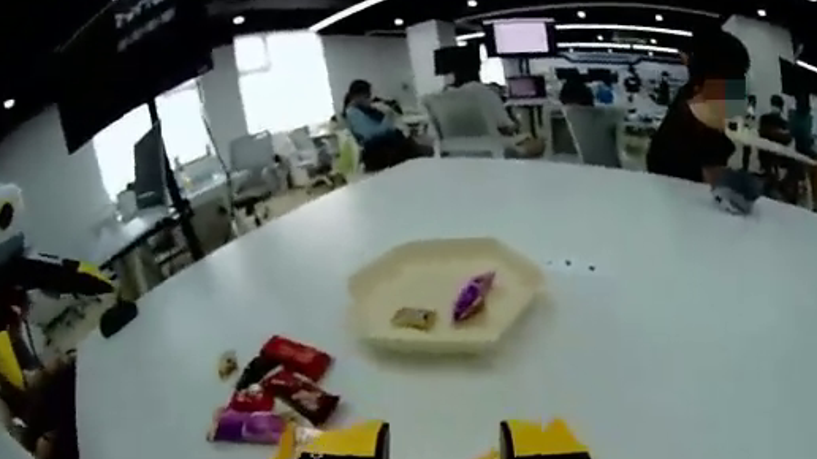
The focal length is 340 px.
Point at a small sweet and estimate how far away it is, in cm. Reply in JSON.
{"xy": [469, 301], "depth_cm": 33.0}
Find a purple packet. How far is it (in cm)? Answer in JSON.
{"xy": [258, 428], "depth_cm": 21.9}
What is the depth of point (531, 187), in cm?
72.2
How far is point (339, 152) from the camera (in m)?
3.98
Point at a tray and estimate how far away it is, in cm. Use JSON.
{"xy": [420, 274], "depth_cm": 42.3}
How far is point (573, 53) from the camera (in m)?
5.07
